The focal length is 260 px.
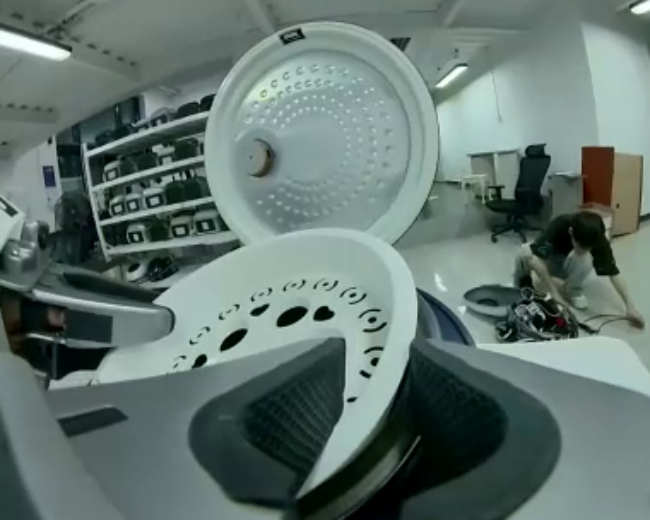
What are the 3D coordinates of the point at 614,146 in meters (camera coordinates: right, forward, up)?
(2.940, 1.444, 1.047)

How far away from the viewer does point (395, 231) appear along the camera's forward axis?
241mm

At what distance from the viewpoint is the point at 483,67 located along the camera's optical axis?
282.7cm

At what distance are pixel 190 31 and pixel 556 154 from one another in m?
4.474

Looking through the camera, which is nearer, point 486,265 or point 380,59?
point 380,59

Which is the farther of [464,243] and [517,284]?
[464,243]

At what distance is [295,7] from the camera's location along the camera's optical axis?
6.361 ft

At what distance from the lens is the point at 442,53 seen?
297.0cm

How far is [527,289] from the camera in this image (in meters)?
1.316

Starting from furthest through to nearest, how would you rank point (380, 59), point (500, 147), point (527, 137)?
point (500, 147)
point (527, 137)
point (380, 59)

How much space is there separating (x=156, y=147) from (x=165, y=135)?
259 millimetres

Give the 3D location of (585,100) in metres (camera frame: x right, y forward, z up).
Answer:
(2.613, 1.454, 1.546)

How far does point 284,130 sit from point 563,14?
140.25 inches

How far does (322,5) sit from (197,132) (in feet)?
6.445

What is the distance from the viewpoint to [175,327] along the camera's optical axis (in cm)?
20.8

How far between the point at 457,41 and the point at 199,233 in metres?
4.315

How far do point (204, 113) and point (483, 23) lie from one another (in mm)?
3428

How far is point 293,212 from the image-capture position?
284 mm

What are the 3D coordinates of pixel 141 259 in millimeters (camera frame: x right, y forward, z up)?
(-2348, 3110, -65)

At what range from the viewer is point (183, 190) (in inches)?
104.64

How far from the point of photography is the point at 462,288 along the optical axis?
1.866m

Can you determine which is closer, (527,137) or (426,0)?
(426,0)

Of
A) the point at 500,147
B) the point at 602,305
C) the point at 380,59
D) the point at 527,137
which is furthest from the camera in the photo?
the point at 500,147
